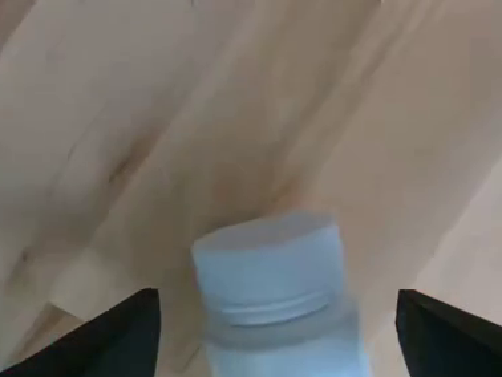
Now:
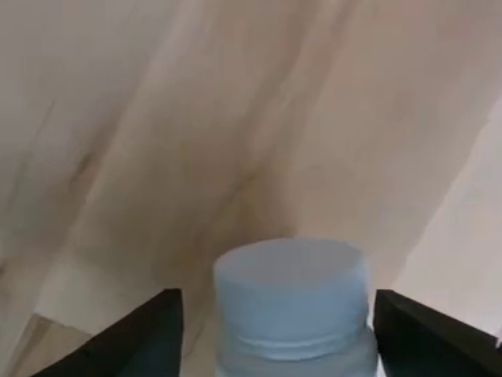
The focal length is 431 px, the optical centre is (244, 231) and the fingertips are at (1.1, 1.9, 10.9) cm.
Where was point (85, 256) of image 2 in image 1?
[106, 255]
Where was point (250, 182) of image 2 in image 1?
[274, 201]
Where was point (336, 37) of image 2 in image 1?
[368, 80]
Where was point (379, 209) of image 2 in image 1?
[387, 238]
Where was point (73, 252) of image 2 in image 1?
[94, 250]
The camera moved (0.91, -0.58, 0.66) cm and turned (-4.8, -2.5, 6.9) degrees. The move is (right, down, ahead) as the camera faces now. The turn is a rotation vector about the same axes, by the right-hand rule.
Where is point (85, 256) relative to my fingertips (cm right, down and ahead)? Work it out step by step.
Match in image 1: (106, 255)
Lens distortion: small
Without the rotation = (106, 255) rotated by (4.8, 2.5, -6.9) degrees = (128, 234)
Shift in x = 128 - 85 = 43 px
Pixels from centre = 128 - 244 = -116 px
Depth = (focal length * move right - pixels from centre * move ahead) / shift = (431 * 0.91 - (-116) * 0.66) / 43 = (392.21 - (-76.56)) / 43 = 468.77 / 43 = 10.9 cm
Right of the camera = (x - centre x) * depth / focal length = (85 - 244) * 10.9 / 431 = -4.0 cm
Down from the camera = (y - centre y) * depth / focal length = (256 - 231) * 10.9 / 431 = 0.6 cm
Offset = (right, down, depth) - fingertips = (-4.0, 0.6, 10.9) - (1.1, 1.9, 10.9) = (-5.1, -1.3, 0.0) cm
Between the fingers? no
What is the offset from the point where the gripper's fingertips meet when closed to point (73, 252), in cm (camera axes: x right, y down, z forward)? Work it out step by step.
Match in image 1: (94, 250)
Lens distortion: small
Without the rotation = (94, 250) rotated by (4.8, 2.5, -6.9) degrees = (116, 230)
Shift in x = 116 - 73 = 43 px
Pixels from centre = 116 - 244 = -128 px
Depth = (focal length * move right - pixels from centre * move ahead) / shift = (431 * 0.91 - (-128) * 0.66) / 43 = (392.21 - (-84.48)) / 43 = 476.69 / 43 = 11.1 cm
Right of the camera = (x - centre x) * depth / focal length = (73 - 244) * 11.1 / 431 = -4.4 cm
Down from the camera = (y - centre y) * depth / focal length = (252 - 231) * 11.1 / 431 = 0.5 cm
Offset = (right, down, depth) - fingertips = (-4.4, 0.5, 11.1) - (1.1, 1.9, 10.9) = (-5.5, -1.4, 0.2) cm
Between the fingers? no
